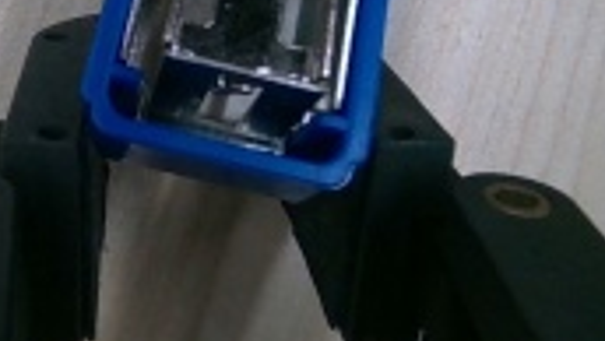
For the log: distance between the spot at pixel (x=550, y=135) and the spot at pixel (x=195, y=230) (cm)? 5.5
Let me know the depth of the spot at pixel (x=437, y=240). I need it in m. 0.079
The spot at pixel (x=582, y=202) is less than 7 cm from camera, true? nope
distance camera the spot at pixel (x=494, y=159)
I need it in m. 0.122
